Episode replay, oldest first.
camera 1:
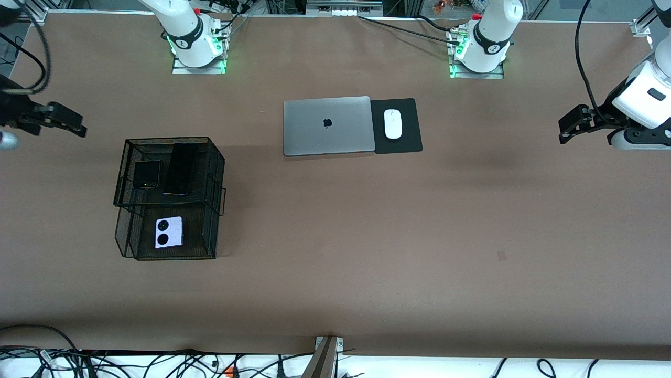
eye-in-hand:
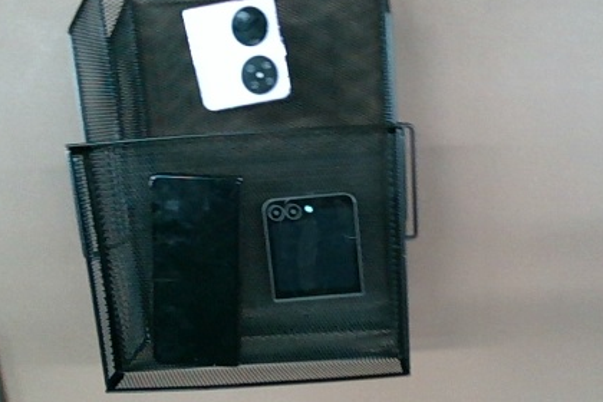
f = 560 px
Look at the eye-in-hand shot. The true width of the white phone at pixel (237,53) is 7.7 cm.
